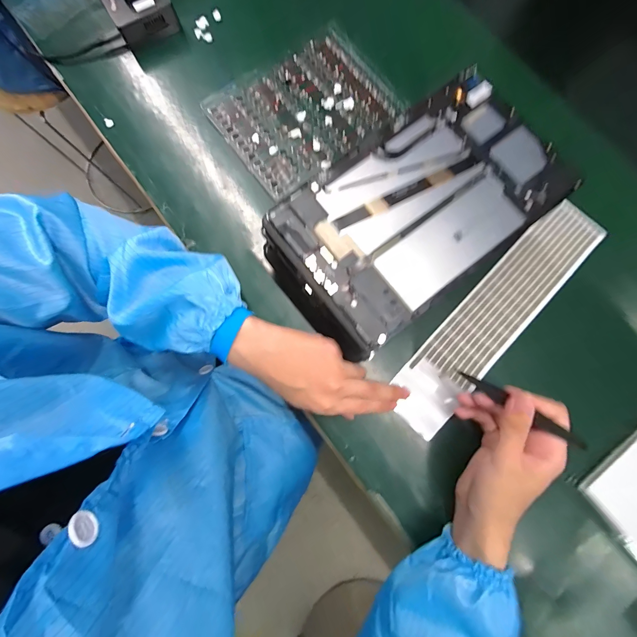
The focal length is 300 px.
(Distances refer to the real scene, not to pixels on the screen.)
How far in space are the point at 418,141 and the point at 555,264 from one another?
8.74 inches

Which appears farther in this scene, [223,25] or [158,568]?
[223,25]

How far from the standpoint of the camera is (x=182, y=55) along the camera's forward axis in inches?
16.35

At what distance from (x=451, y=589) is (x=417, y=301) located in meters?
0.234

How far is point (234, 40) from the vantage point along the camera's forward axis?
1.418 ft

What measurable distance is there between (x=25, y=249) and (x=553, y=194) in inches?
17.57

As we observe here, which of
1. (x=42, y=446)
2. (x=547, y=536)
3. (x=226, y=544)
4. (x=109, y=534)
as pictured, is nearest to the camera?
(x=42, y=446)

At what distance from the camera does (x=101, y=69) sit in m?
0.404

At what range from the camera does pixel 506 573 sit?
0.244 m

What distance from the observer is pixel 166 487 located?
0.258 meters

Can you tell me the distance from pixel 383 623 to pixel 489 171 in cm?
41.1

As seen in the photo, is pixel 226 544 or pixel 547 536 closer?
pixel 226 544

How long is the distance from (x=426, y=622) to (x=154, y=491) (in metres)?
0.251

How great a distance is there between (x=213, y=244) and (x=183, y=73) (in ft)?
0.884

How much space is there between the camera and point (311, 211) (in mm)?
259

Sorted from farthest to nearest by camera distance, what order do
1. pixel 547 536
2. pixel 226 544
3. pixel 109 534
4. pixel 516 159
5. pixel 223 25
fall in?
1. pixel 223 25
2. pixel 547 536
3. pixel 516 159
4. pixel 226 544
5. pixel 109 534

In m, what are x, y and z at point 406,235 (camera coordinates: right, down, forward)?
(0.075, -0.071, 0.256)

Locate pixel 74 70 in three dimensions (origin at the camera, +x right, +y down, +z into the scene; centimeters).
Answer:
(-32.7, -33.2, 40.3)

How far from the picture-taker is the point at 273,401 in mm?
459

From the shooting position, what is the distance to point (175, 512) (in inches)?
9.52

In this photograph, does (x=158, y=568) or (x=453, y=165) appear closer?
(x=158, y=568)

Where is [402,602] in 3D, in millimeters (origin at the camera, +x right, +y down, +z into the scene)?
(72, 244, 258)

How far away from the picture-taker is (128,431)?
0.719 feet
